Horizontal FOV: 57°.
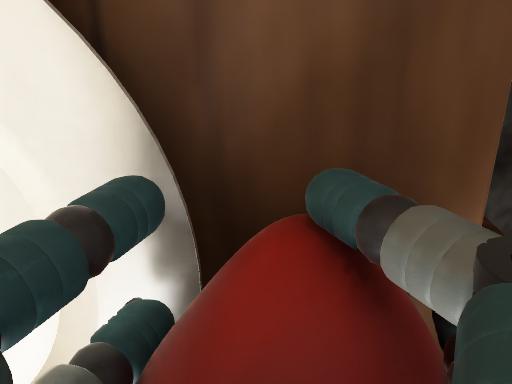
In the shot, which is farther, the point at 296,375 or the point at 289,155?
the point at 289,155

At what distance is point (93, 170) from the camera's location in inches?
5.11

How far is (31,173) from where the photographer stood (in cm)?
13.2

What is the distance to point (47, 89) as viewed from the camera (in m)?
0.120

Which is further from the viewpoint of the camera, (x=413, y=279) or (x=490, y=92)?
(x=490, y=92)

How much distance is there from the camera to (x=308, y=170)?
149mm

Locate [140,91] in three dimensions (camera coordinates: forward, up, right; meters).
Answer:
(0.136, 0.029, -0.033)

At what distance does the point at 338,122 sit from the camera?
14.3 cm

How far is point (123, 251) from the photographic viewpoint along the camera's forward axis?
0.340 ft

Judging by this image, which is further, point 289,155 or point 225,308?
point 289,155

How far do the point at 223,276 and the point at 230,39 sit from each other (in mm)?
66

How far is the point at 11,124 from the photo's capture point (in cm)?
12.4

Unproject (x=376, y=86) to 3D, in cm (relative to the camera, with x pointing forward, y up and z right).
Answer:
(13.9, 3.1, 3.6)

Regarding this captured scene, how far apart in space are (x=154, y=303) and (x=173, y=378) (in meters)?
0.035

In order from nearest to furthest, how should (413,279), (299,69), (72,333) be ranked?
(413,279)
(299,69)
(72,333)

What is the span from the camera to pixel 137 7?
0.417ft

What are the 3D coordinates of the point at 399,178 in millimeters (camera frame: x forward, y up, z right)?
(152, 4, 46)

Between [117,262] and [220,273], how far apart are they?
4.3cm

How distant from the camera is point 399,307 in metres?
0.107

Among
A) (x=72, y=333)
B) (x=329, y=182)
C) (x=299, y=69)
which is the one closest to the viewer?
(x=329, y=182)

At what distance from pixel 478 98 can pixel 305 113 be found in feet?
0.173

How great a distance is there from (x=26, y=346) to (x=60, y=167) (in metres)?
0.075

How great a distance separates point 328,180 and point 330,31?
0.155 ft
